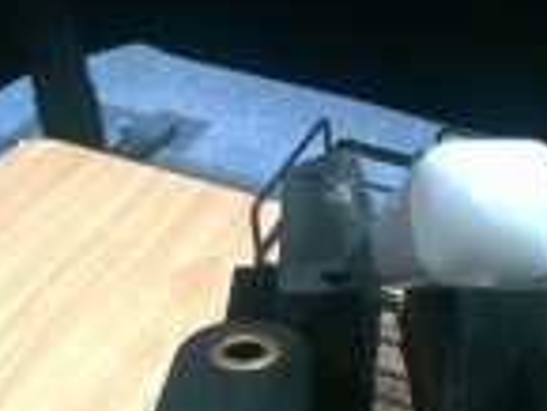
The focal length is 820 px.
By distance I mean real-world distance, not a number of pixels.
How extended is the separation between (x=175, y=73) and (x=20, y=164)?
4.440 ft

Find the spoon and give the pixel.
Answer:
[477,216]

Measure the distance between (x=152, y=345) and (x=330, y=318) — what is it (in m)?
0.37

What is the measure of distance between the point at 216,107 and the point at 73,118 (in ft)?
1.06

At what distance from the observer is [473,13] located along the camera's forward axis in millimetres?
1217

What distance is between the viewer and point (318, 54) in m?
1.42

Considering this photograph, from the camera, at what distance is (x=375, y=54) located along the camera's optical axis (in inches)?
53.27

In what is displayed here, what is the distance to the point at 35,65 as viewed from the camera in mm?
1523

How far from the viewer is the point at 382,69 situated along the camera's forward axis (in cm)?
136.3

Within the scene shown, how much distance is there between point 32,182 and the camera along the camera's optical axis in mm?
550

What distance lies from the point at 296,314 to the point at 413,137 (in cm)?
161.1

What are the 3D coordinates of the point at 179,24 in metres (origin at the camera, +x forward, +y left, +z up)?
(1.544, 0.176, 0.340)

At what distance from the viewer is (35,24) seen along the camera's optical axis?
1462 mm

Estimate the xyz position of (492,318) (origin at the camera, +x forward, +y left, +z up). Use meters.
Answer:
(0.076, -0.020, -0.011)

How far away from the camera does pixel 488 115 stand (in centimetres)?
130.5
